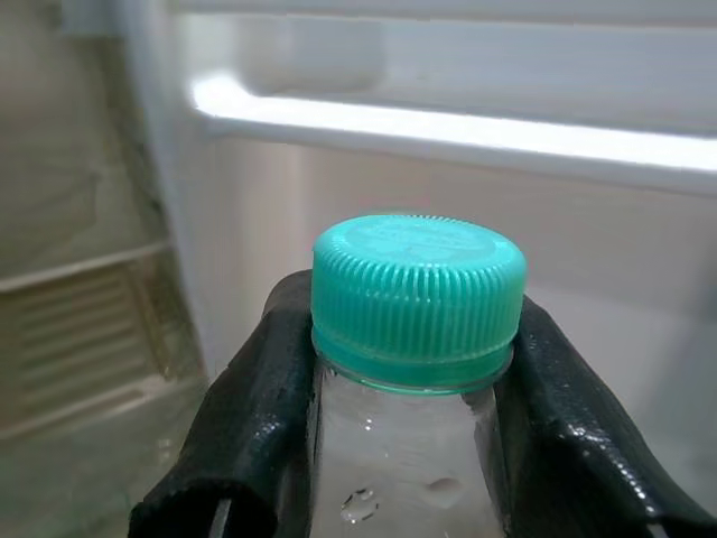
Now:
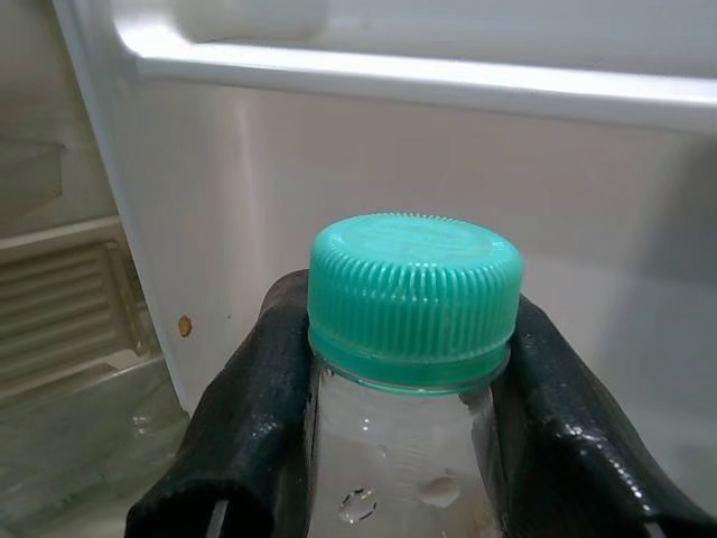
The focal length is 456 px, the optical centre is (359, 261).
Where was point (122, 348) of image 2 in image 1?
[151, 373]
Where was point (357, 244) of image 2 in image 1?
moved
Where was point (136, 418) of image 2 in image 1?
[160, 442]
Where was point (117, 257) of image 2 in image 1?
[140, 280]
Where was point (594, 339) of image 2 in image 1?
[643, 385]
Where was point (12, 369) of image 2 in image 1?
[46, 394]
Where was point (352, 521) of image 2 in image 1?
moved
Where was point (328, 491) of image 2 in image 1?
moved
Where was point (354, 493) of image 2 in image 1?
moved
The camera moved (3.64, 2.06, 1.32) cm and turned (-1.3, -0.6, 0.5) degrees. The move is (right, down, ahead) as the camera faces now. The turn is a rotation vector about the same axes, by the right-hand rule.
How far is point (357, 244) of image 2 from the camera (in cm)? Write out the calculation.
Same point in image 1: it moved, so can't triangulate
Depth: about 6.7 cm
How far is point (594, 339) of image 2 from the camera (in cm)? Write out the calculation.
Same point in image 1: (643, 385)
Lens distortion: small
Corrected for the turn = (643, 385) rotated by (1.3, 0.6, -0.5) degrees = (649, 372)
Parallax in x = 649 - 594 = 55 px
Pixels from centre = 649 - 359 = 290 px
Depth = (focal length * move right - pixels from centre * move ahead) / parallax = (456 * 3.64 - 290 * 1.32) / 55 = (1659.84 - 382.8) / 55 = 1277.04 / 55 = 23.2 cm
